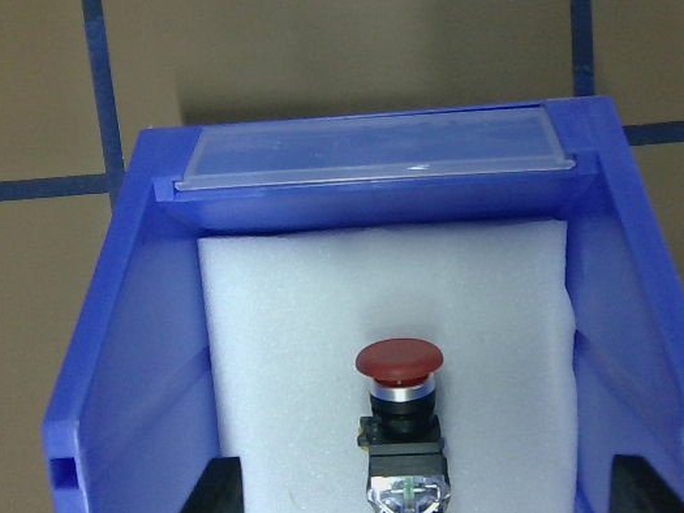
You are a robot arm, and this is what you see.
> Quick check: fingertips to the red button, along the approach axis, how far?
approximately 99 mm
